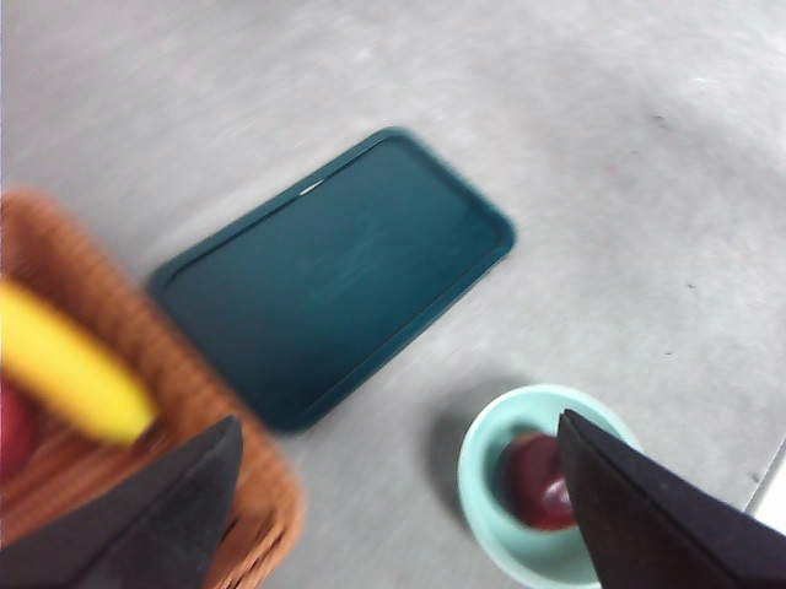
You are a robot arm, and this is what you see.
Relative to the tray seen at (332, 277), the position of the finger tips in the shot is lower.
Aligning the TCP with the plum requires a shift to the right.
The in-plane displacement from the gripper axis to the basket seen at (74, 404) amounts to 0.189 metres left and 0.100 metres down.
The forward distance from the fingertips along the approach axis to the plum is 0.175 metres.
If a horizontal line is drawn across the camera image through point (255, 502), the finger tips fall above it.
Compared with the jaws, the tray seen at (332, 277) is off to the left.
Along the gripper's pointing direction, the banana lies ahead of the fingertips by 0.185 metres.
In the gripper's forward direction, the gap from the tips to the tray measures 0.307 metres.
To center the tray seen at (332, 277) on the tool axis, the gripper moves 0.056 metres left and 0.069 metres down.
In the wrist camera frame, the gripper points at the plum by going down.
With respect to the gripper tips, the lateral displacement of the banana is 0.191 metres left.
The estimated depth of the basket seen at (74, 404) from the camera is 0.322 metres.
